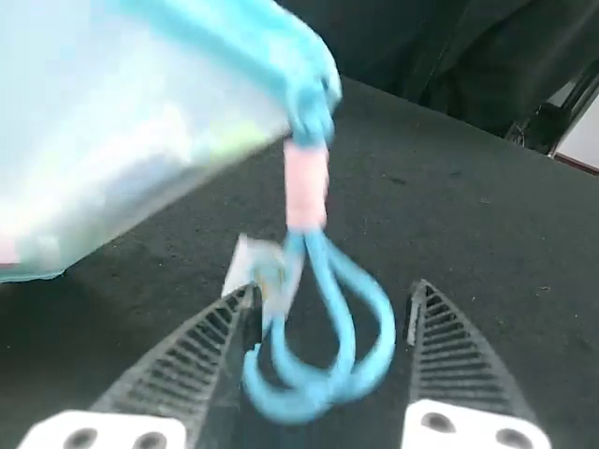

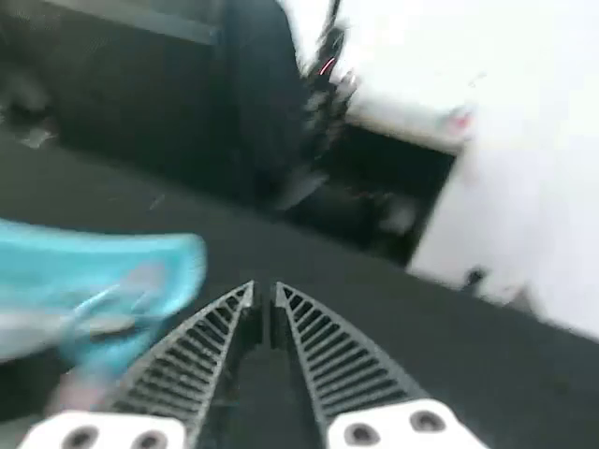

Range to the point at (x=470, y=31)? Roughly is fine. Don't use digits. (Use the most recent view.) One hundred twelve centimetres
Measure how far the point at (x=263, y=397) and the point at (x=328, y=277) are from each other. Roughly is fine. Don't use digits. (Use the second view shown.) Fifteen centimetres
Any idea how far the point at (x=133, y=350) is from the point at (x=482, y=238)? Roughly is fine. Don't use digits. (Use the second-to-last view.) Twenty-four centimetres
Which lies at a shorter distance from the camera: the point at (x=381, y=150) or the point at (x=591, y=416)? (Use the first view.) The point at (x=591, y=416)
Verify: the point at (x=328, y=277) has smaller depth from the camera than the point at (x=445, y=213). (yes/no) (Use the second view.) Yes
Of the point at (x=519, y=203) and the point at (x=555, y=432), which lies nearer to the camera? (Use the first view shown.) The point at (x=555, y=432)
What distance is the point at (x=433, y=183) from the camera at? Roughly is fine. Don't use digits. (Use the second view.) One hundred twenty centimetres
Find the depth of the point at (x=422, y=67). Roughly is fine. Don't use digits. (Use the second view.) One hundred twenty-one centimetres
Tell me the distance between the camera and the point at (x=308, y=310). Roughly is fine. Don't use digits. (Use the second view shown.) Thirteen centimetres
